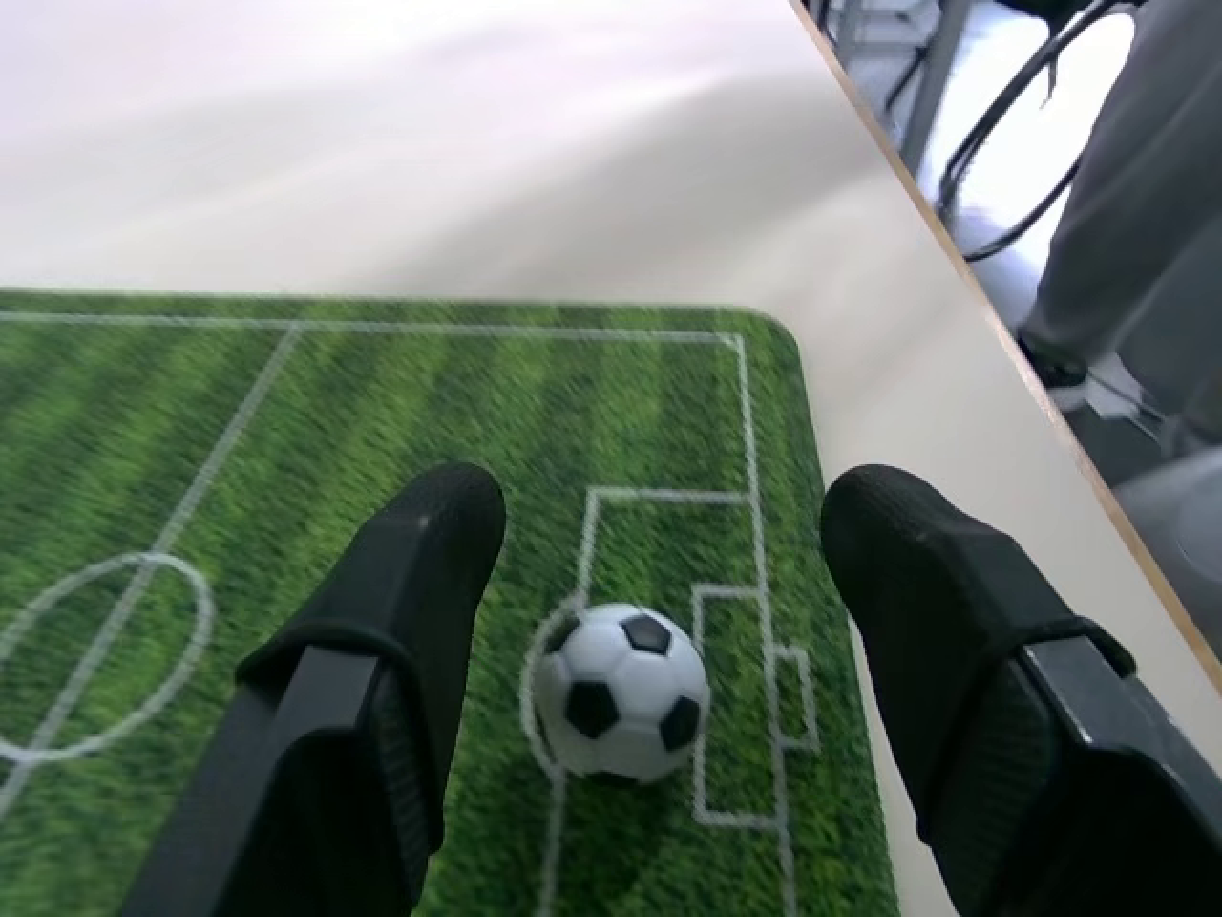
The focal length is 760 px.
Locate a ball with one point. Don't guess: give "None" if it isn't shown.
617,694
